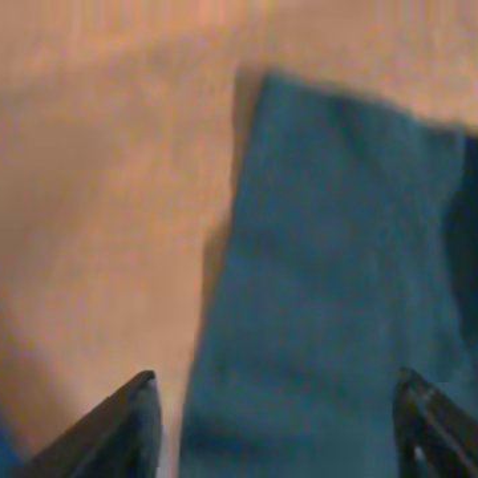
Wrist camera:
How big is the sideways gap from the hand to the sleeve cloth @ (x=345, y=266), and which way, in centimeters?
Around 3 cm right.
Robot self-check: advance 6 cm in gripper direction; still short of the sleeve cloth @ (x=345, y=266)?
Yes
